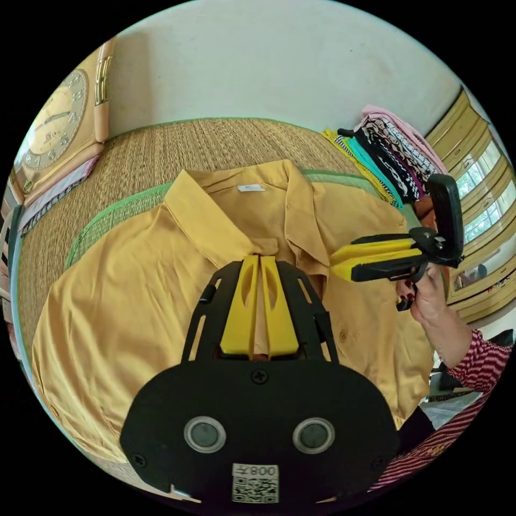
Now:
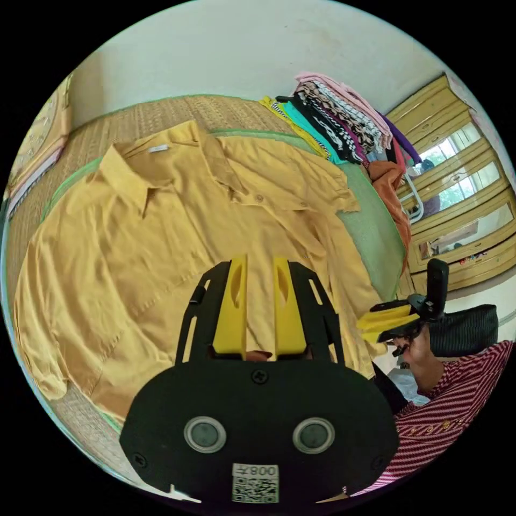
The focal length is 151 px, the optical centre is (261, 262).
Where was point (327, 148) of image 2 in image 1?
[392, 192]
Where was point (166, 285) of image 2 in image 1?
hidden
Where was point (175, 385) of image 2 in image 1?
on the gripper
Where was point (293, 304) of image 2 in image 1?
moved
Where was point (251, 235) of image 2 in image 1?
[359, 311]
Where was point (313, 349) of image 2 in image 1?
on the gripper
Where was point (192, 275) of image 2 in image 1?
hidden
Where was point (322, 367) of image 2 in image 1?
on the gripper
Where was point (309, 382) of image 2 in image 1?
on the gripper
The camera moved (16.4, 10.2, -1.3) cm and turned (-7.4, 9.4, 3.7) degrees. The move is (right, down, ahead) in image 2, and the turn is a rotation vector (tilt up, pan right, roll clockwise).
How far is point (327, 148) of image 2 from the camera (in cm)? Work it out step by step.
Match in image 1: (392, 192)
Lens distortion: too large to triangulate
Estimated depth ~ 48.1 cm
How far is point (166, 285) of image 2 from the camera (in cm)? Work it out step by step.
Match in image 1: hidden, so can't triangulate
Estimated depth ~ 20.7 cm
